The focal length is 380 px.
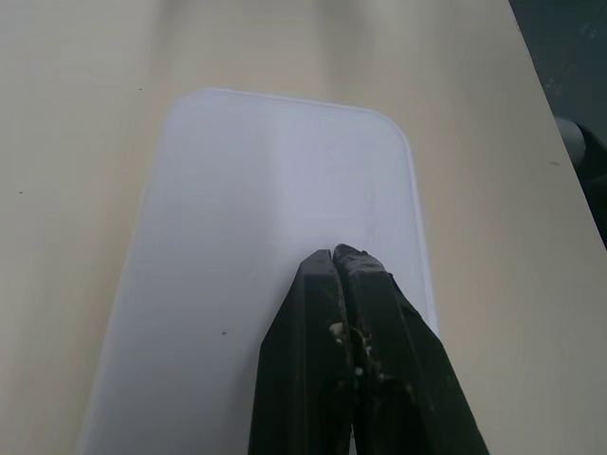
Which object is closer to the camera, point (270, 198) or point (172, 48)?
point (270, 198)

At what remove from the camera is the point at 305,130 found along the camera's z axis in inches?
4.86

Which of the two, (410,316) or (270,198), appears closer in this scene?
(410,316)

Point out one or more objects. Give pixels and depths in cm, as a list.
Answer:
- pencil case (275, 208): 10.4 cm

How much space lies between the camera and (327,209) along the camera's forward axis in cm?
10.6

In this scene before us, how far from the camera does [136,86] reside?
147 mm

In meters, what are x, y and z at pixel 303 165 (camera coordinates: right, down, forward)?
(0.000, -0.019, 0.113)

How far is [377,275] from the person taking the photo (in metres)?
0.072

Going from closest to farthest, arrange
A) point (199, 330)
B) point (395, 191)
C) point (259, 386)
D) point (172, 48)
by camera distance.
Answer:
1. point (259, 386)
2. point (199, 330)
3. point (395, 191)
4. point (172, 48)

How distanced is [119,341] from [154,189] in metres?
0.040

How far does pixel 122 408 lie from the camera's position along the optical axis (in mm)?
77

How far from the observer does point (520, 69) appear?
0.640 feet

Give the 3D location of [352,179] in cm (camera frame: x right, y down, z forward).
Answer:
(1.5, -1.5, 11.2)

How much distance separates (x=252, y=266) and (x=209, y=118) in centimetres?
5.2

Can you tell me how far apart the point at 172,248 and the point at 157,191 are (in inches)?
0.70

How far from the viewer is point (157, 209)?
3.88 inches

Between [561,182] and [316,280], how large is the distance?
5.98 inches

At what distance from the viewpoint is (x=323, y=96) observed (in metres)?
0.154
